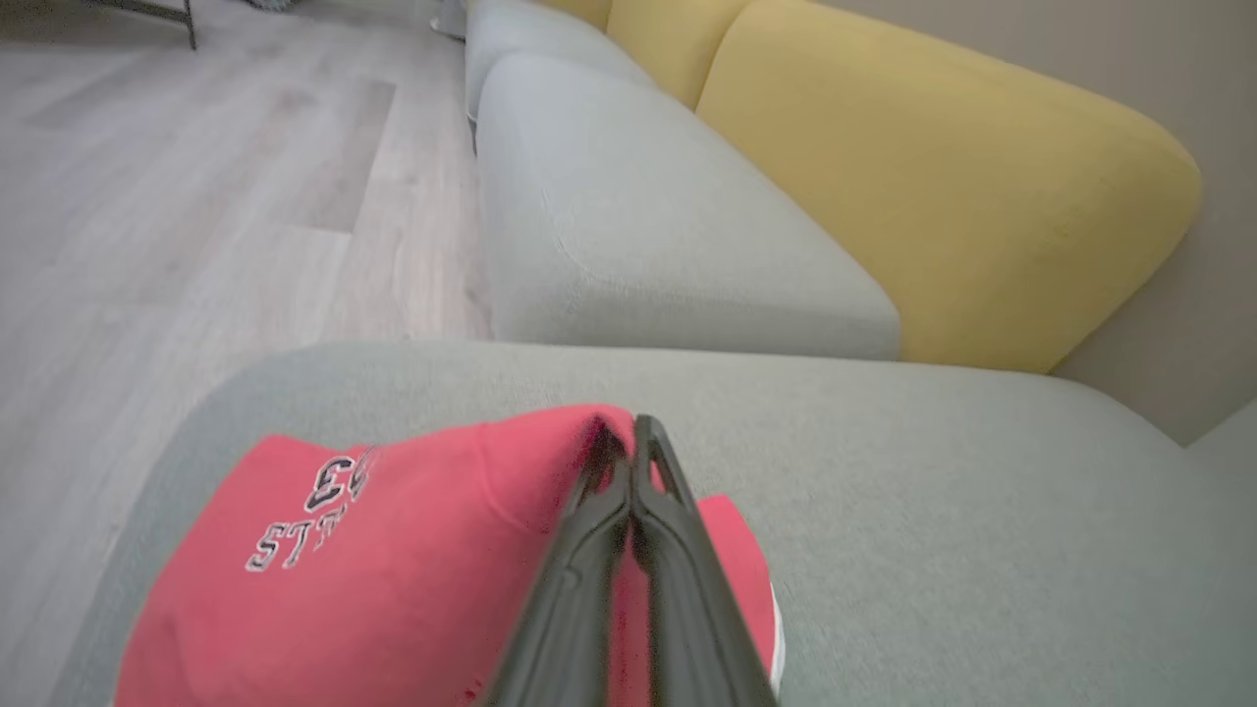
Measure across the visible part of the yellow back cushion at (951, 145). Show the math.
True span: about 42.5 cm
Opposite edges: (895, 303), (983, 56)
Apparent span = sqrt((983 - 895)^2 + (303 - 56)^2) = 262 px
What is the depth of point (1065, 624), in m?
0.331
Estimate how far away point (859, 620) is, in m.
0.285
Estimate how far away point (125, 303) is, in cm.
74.7
